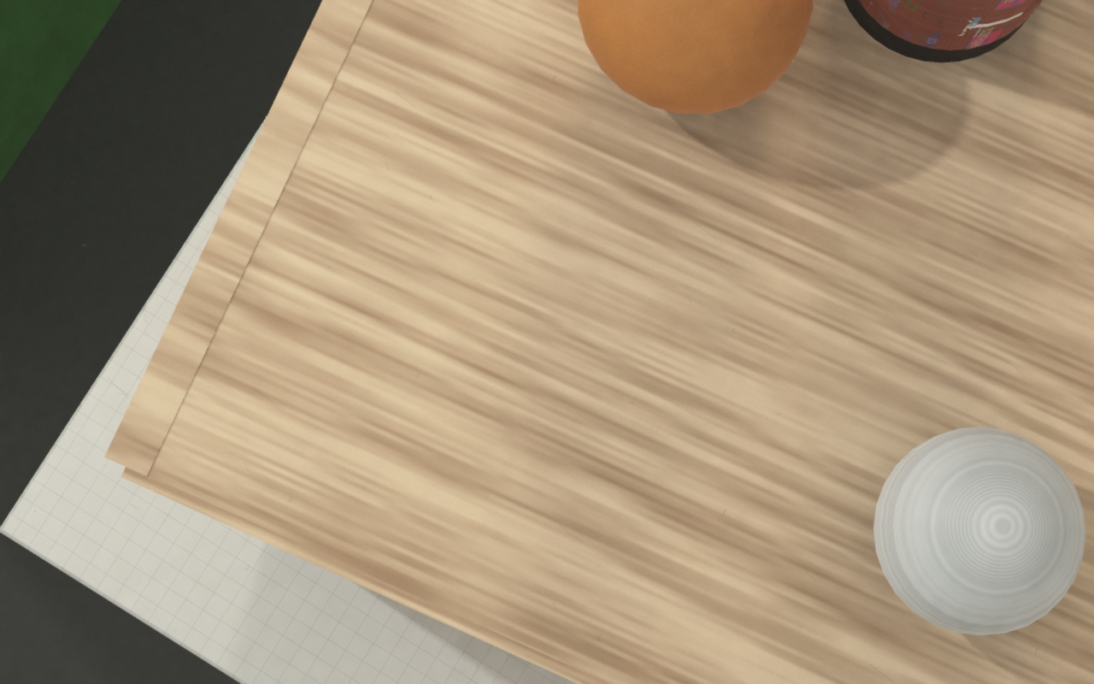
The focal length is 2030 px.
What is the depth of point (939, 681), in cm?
63.3
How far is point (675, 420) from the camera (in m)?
0.643
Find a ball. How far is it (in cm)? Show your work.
Pixel: (979, 531)
Edges: (904, 456), (1053, 605)
Size in the image = sqrt((1053 - 904)**2 + (605 - 456)**2) = 211 px
Real size ~ 6.0 cm
Distance from the camera = focal length * real size / size in the image = 2030 * 6.0 / 211 = 57.7 cm
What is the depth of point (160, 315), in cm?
105.7
